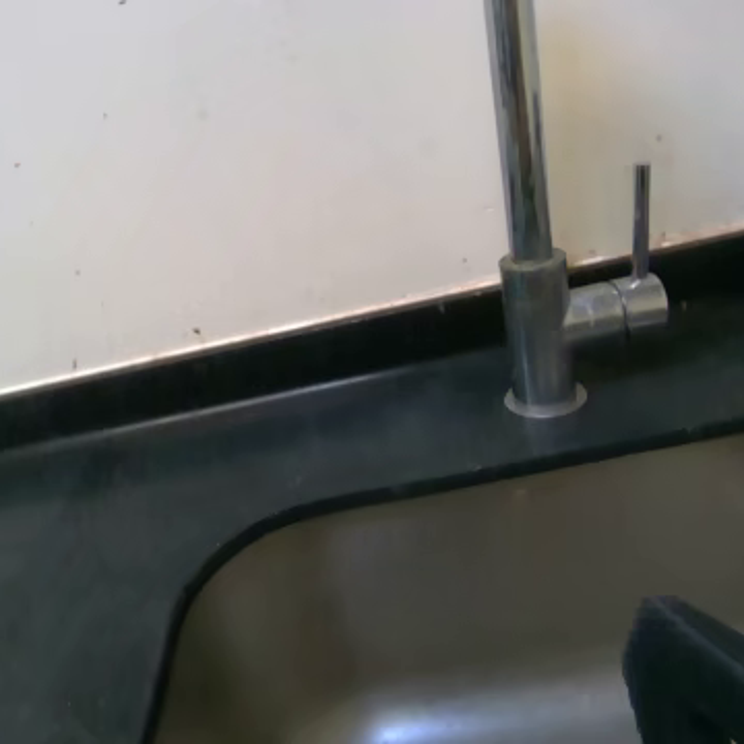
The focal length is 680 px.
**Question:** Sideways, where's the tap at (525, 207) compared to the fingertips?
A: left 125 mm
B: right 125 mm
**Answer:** B

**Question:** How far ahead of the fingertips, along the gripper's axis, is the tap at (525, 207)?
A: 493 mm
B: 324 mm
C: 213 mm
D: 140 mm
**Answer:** B

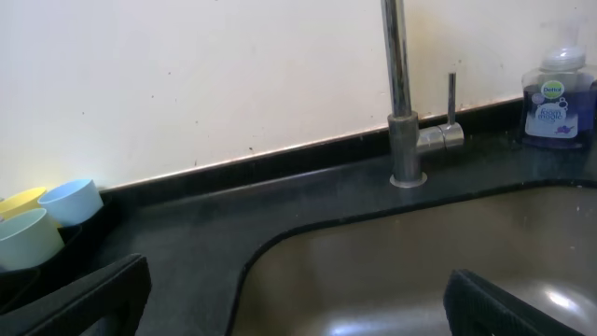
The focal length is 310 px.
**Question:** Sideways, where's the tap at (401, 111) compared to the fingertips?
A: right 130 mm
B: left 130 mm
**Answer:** A

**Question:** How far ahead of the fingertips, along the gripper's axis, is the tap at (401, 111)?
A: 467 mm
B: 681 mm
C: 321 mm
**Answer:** C

